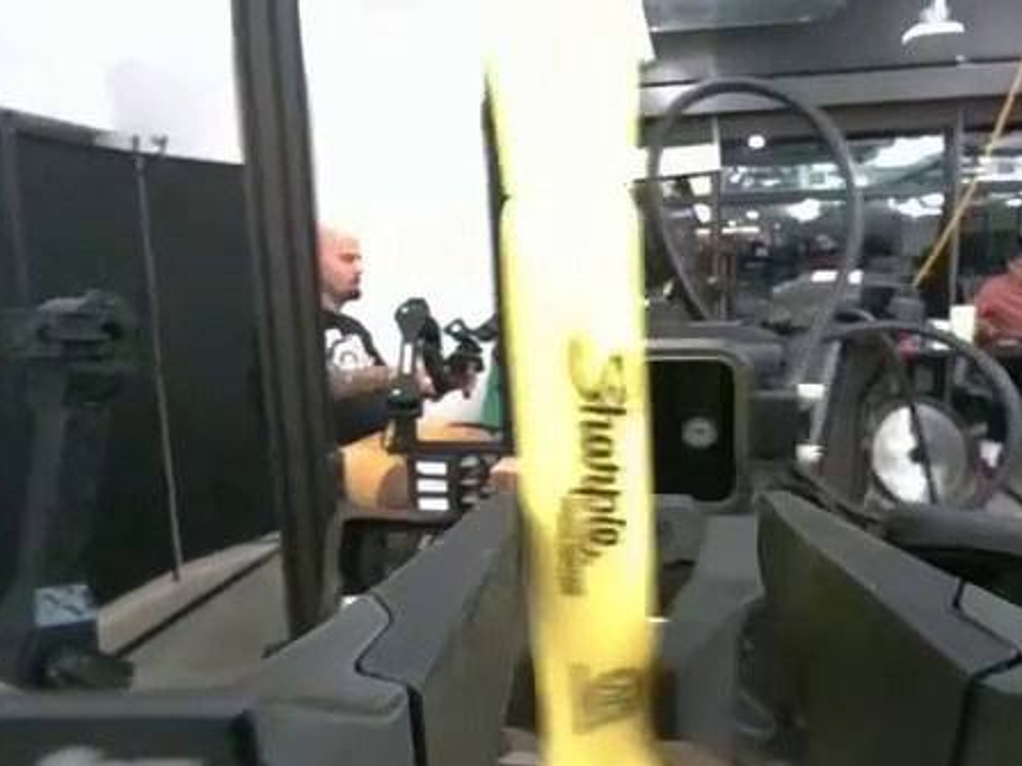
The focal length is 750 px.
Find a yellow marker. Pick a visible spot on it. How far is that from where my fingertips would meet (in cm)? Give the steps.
Where the fingertips would meet: pixel (658, 531), depth ≈ 10.9 cm
Yellow marker: pixel (561, 42), depth ≈ 8.5 cm
Forward = object depth - fingertip depth = 8.5 - 10.9 = -2.4 cm
Right of the fingertips ≈ -1.3 cm
Down from the fingertips ≈ -6.0 cm
Total distance = √(forward² + right² + down²) = √((-2.4)² + (-1.3)² + (-6.0)²) = 6.6 cm
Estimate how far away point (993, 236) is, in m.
4.29
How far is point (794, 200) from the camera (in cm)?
421.1
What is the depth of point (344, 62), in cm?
330.7
